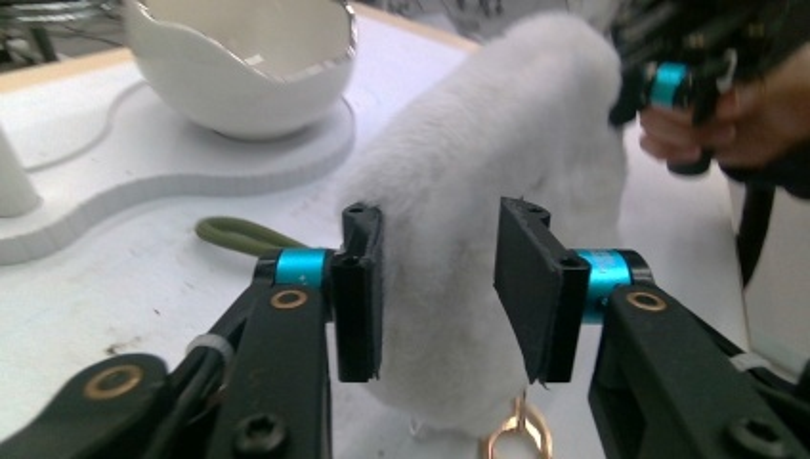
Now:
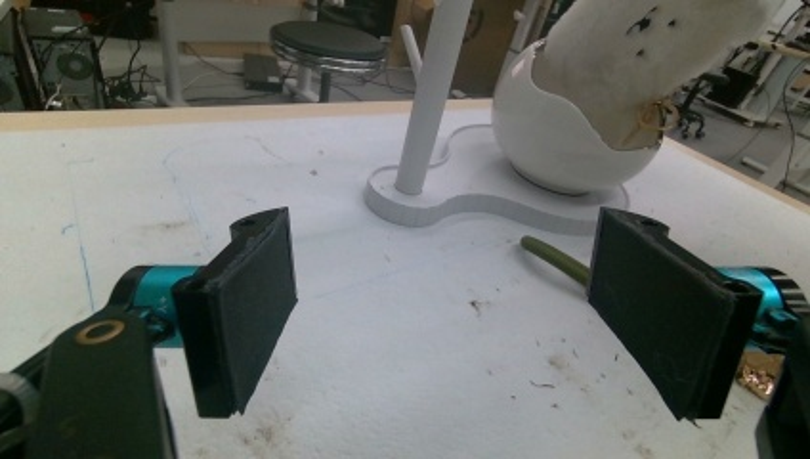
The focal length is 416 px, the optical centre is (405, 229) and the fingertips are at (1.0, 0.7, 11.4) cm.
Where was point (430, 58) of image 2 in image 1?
out of view
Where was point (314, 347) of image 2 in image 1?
out of view
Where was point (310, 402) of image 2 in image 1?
out of view
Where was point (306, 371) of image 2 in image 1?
out of view
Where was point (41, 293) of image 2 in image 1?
out of view
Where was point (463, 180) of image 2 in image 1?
[122, 165]
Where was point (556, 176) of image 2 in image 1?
[250, 125]
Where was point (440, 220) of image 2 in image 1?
[84, 234]
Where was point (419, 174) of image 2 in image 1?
[17, 188]
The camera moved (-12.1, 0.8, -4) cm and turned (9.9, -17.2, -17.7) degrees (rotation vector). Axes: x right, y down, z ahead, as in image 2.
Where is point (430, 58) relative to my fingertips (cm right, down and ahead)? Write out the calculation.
Match in image 1: out of view, so can't triangulate
Estimated depth ≈ 24.0 cm
Right of the camera = (x − centre x) × depth ÷ focal length = (430 − 405) × 24.0 ÷ 416 = 1.4 cm
Down from the camera = (y − centre y) × depth ÷ focal length = (58 − 229) × 24.0 ÷ 416 = -9.9 cm
From the fingertips = (right, down, depth) − fingertips = (1.4, -9.9, 24.0) − (1.0, 0.7, 11.4) = (0.4, -10.6, 12.6) cm
Would closing now pinch that exact spot? no
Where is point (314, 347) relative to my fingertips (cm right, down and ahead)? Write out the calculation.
Match in image 1: out of view, so can't triangulate
Estimated depth ≈ 18.9 cm
Right of the camera = (x − centre x) × depth ÷ focal length = (314 − 405) × 18.9 ÷ 416 = -4.1 cm
Down from the camera = (y − centre y) × depth ÷ focal length = (347 − 229) × 18.9 ÷ 416 = 5.4 cm
From the fingertips = (right, down, depth) − fingertips = (-4.1, 5.4, 18.9) − (1.0, 0.7, 11.4) = (-5.1, 4.7, 7.5) cm
Would closing now pinch that exact spot? no
